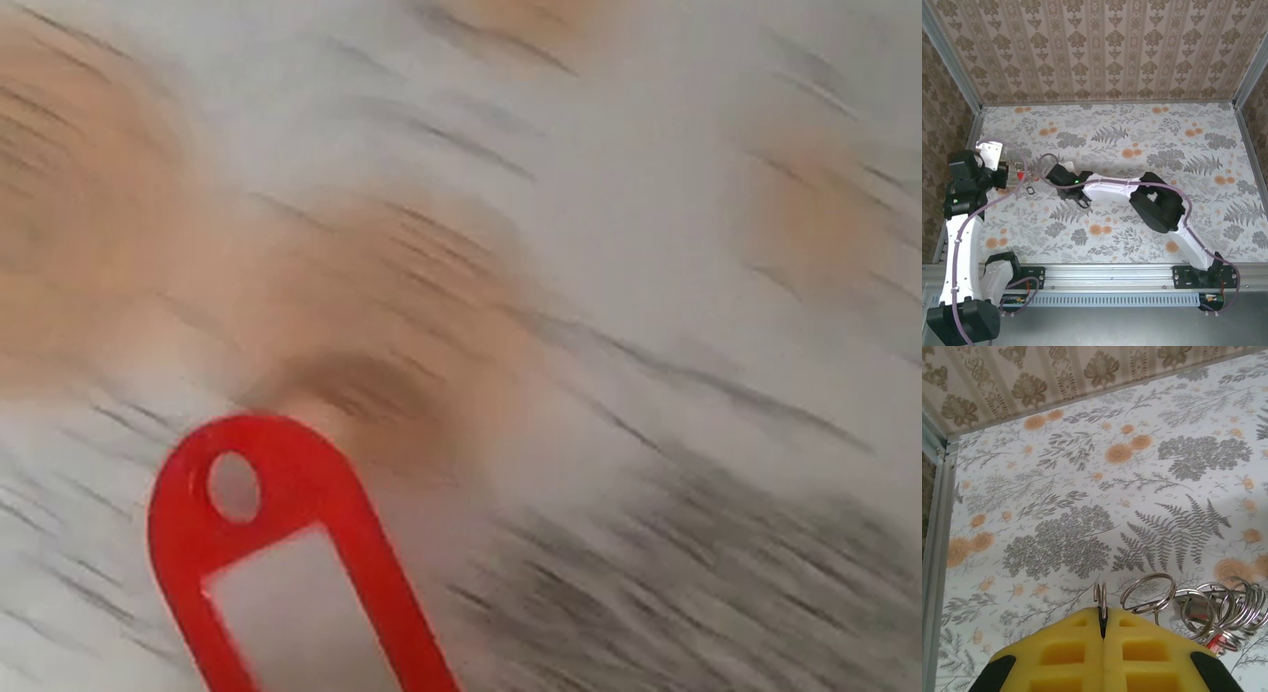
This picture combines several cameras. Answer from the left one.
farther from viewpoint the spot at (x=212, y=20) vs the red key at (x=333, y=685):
The spot at (x=212, y=20)
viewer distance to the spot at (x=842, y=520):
10 centimetres
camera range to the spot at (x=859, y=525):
10 centimetres
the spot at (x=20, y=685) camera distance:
10 centimetres
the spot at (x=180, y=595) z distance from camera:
9 centimetres
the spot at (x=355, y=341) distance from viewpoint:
10 centimetres
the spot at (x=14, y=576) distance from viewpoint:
10 centimetres
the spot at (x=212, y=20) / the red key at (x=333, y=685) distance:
7 centimetres
